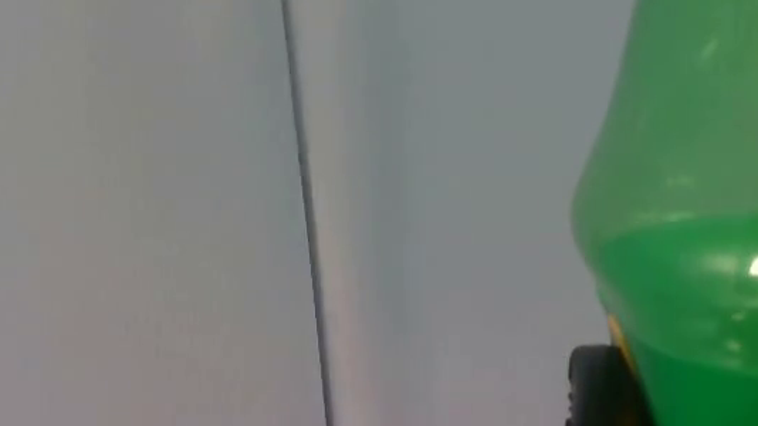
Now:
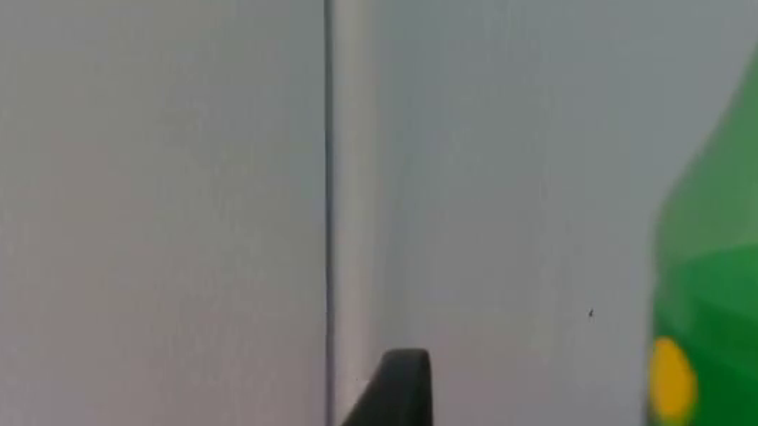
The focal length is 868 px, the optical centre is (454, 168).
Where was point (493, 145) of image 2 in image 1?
[478, 407]
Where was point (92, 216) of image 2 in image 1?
out of view
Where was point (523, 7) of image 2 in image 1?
[493, 284]
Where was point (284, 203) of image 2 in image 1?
out of view
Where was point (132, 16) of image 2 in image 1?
[137, 402]
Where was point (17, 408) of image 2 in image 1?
out of view
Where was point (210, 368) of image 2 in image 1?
out of view
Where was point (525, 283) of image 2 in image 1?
out of view
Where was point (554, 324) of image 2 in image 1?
out of view
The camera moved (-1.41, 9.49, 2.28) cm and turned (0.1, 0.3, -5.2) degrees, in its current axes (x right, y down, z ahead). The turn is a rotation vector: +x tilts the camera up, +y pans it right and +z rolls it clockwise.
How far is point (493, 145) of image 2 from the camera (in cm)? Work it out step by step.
Match in image 1: (478, 407)
Lens distortion: small
With the camera's turn undone = (478, 407) rotated by (-0.1, -0.3, 5.2) degrees = (452, 410)
Parallax in y = 410 - 145 = 265 px
Pixels from centre = 410 - 168 = 242 px
Depth = (focal length * move down - pixels from centre * move ahead) / parallax = (868 * 9.49 - 242 * 2.28) / 265 = (8237.32 - 551.76) / 265 = 7685.56 / 265 = 29.0 cm
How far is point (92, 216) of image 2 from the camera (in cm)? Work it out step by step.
Match in image 1: out of view, so can't triangulate
Estimated depth ~ 22.5 cm
